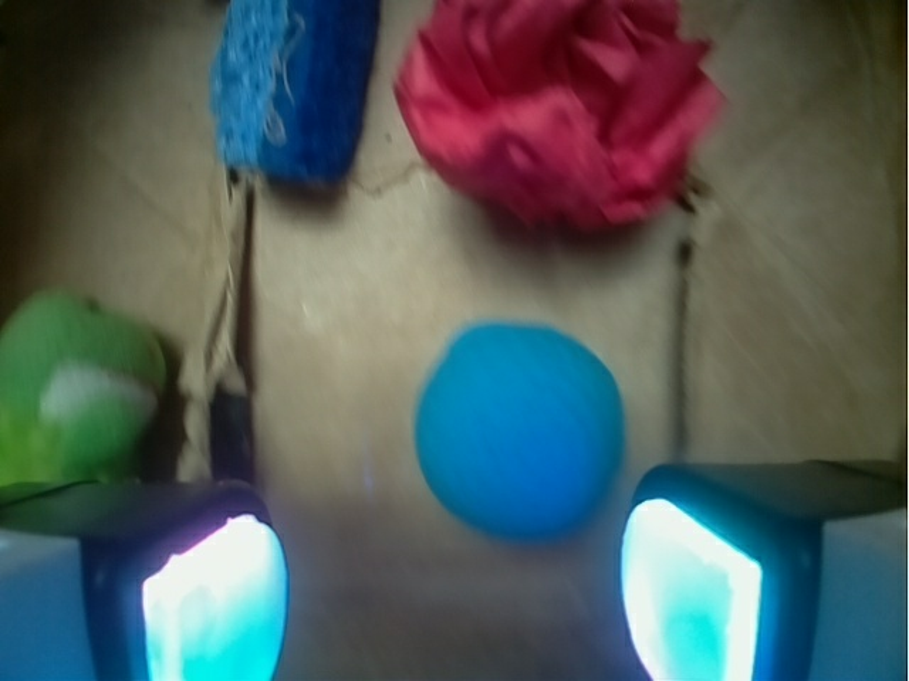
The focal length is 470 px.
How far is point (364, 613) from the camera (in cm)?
11.2
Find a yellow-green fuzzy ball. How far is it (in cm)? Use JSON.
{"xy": [71, 383], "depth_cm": 8.2}
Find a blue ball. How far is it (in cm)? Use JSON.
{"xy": [520, 430], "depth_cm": 8.0}
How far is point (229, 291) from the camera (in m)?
0.11
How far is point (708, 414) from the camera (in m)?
0.10
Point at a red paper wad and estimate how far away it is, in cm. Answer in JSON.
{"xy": [561, 98], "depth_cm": 7.0}
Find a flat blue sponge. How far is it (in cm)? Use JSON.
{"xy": [290, 85], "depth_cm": 8.9}
